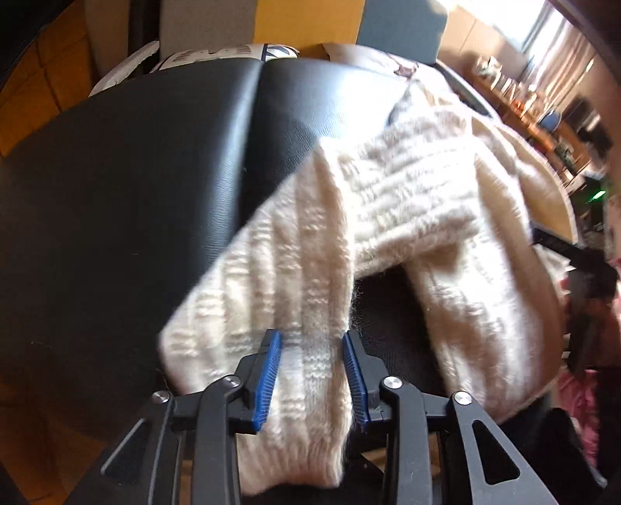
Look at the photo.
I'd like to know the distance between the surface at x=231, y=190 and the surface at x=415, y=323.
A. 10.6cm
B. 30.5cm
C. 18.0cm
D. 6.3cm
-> C.
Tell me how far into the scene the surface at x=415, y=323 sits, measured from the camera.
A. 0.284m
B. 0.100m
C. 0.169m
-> C.
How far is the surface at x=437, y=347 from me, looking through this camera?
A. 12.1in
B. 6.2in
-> B.
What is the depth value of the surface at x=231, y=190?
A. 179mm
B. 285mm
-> A.
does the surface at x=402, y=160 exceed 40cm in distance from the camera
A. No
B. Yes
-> A.
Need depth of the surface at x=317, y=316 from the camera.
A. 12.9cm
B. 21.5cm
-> A.
